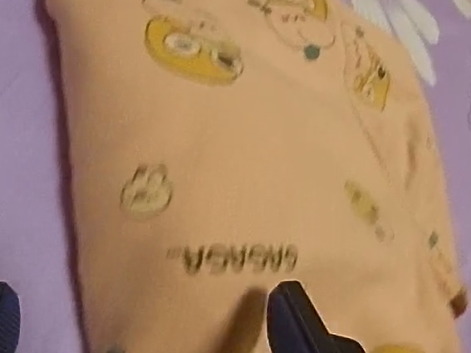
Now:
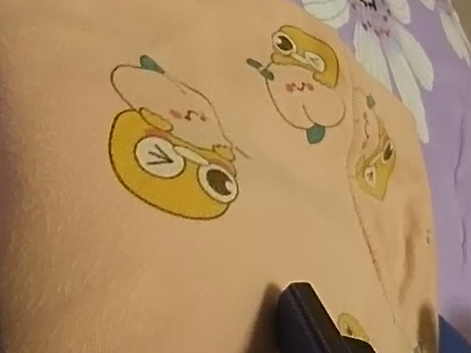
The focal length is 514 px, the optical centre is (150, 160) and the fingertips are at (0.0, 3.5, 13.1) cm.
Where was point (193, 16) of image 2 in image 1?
out of view
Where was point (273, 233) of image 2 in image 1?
[274, 110]
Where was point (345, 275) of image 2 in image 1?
[347, 160]
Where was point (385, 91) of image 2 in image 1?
[382, 34]
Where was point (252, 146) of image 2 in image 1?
[253, 56]
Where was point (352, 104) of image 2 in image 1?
[341, 32]
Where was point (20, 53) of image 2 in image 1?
out of view
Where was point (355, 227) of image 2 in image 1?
[356, 125]
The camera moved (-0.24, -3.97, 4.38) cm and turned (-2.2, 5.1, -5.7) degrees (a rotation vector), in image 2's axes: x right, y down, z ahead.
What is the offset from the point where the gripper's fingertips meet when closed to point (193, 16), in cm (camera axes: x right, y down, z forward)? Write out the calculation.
Same point in image 1: out of view, so can't triangulate
Estimated depth ≈ 15.9 cm
Right of the camera ≈ 1.4 cm
Down from the camera ≈ -4.6 cm
Offset = (right, down, depth) - fingertips = (1.4, -4.6, 15.9) - (0.0, 3.5, 13.1) = (1.4, -8.1, 2.8) cm
Between the fingers? no
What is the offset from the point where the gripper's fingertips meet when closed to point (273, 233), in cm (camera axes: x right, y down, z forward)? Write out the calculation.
Same point in image 1: (274, 110)
Lens distortion: small
With the camera's turn undone = (274, 110) rotated by (2.2, -5.1, 5.7) degrees = (232, 101)
Disparity in y = 101 - 233 = -132 px
Pixels from centre = 101 - 160 = -59 px
Depth = (focal length * move down - pixels from centre * move ahead) / disparity = (514 * (-3.97) - (-59) * 4.38) / (-132) = (-2040.58 - (-258.42)) / (-132) = -1782.16 / (-132) = 13.5 cm
Right of the camera = (x - centre x) * depth / focal length = (273 - 150) * 13.5 / 514 = 3.2 cm
Down from the camera = (y - centre y) * depth / focal length = (233 - 160) * 13.5 / 514 = 1.9 cm
Offset = (right, down, depth) - fingertips = (3.2, 1.9, 13.5) - (0.0, 3.5, 13.1) = (3.2, -1.6, 0.4) cm
Between the fingers? maybe
